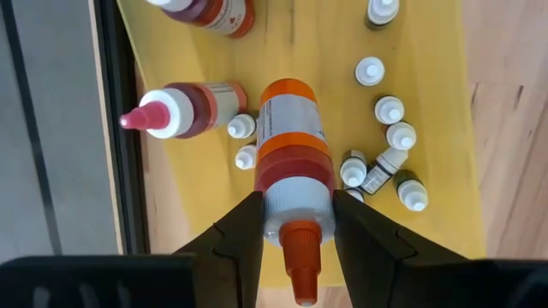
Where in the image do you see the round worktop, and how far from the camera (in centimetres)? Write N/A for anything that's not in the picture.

N/A

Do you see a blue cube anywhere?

no

